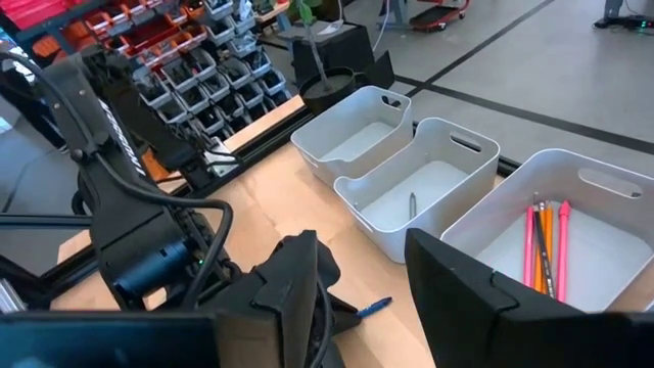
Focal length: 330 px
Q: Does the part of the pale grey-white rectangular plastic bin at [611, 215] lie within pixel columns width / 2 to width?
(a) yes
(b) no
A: a
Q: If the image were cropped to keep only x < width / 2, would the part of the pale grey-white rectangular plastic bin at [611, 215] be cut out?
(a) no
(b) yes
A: b
